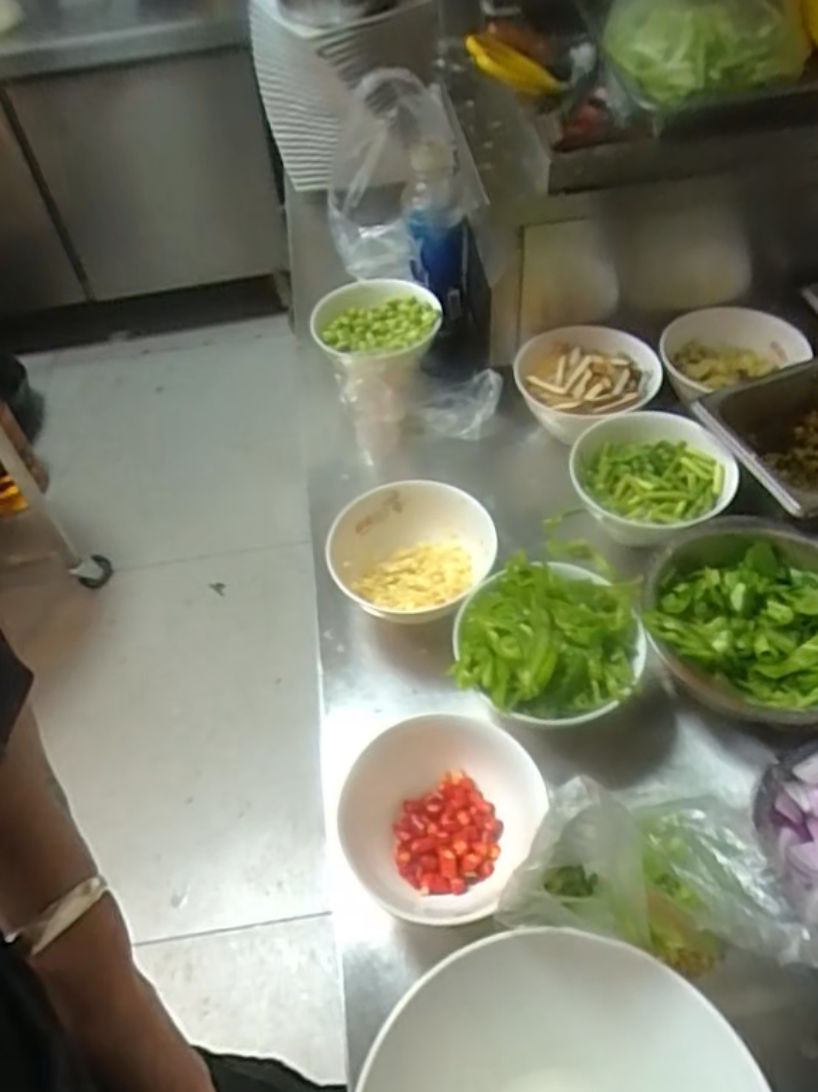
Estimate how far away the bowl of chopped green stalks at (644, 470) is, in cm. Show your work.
Edge pixels: (570, 477), (740, 477)
Actual size ≈ 15.8 cm
Size in the image = 740 - 570 = 170 px
Focal length ≈ 810 px
Distance = focal length * actual size / size in the image = 810 * 15.8 / 170 = 75.3 cm
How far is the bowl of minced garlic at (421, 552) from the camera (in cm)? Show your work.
Edge pixels: (325, 552), (498, 552)
Actual size ≈ 15.5 cm
Size in the image = 498 - 325 = 173 px
Distance = focal length * actual size / size in the image = 810 * 15.5 / 173 = 72.6 cm
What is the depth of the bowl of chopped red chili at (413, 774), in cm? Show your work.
Edge pixels: (337, 806), (549, 806)
Actual size ≈ 15.1 cm
Size in the image = 549 - 337 = 212 px
Distance = focal length * actual size / size in the image = 810 * 15.1 / 212 = 57.7 cm
